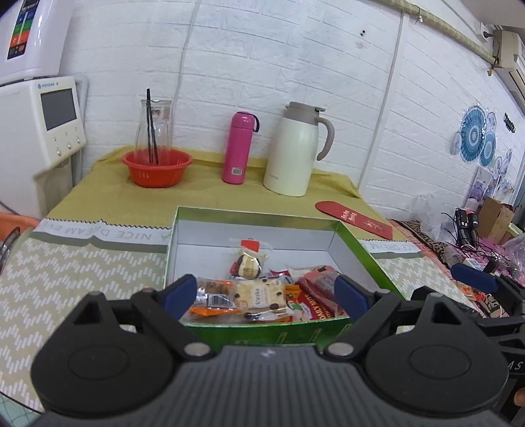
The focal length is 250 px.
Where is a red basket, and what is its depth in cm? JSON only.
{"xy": [144, 175], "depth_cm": 50.9}
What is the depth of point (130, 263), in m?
0.308
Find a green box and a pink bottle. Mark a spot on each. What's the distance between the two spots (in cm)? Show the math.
Green box: at (205, 236), depth ≈ 37.6 cm
Pink bottle: at (243, 122), depth ≈ 60.9 cm
Offset in the image plane ≈ 28.2 cm
Depth offset = 60.9 - 37.6 = 23.3 cm
Total distance = √(offset in the image plane² + depth offset²) = √(28.2² + 23.3²) = 36.6 cm
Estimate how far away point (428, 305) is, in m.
0.075
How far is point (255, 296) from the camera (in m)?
0.270
